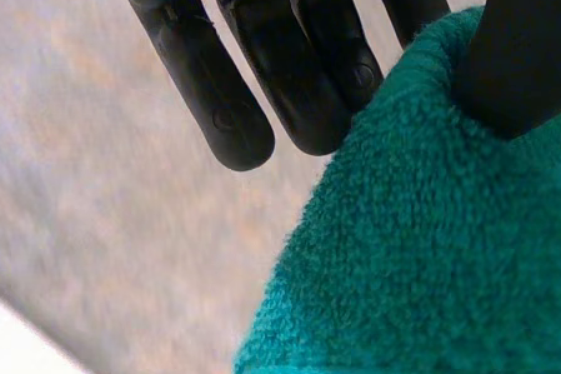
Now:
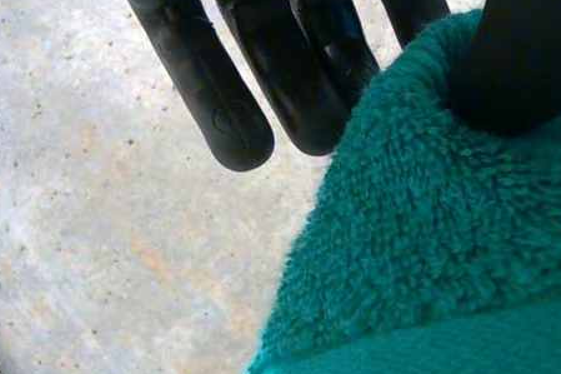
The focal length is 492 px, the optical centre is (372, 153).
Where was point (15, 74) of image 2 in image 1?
out of view
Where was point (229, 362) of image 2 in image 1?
[76, 108]
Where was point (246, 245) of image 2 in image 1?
out of view
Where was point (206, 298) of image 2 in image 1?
[40, 39]
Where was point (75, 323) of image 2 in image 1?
out of view
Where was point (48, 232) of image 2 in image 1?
out of view
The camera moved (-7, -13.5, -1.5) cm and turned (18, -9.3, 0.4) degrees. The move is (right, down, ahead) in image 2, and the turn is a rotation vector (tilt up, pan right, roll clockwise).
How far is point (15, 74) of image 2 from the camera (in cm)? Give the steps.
Same point in image 1: out of view, so can't triangulate
Estimated depth: about 72.0 cm
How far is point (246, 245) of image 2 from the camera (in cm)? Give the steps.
Same point in image 1: out of view, so can't triangulate
Estimated depth: about 68.3 cm
